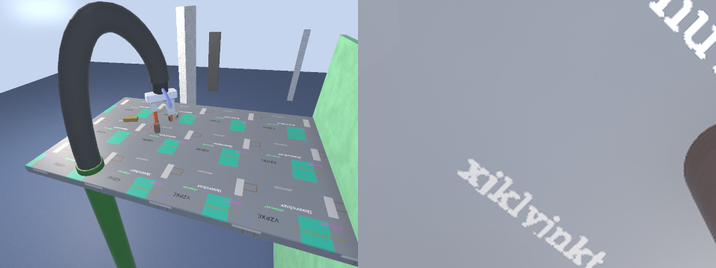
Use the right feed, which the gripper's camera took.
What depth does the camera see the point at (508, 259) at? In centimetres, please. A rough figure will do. 14
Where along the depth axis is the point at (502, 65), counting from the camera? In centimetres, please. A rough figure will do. 11
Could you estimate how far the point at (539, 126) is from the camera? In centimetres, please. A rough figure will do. 12
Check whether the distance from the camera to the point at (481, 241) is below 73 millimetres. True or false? false
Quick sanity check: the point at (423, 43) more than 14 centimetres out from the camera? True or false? false
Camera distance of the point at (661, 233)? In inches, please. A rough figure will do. 5
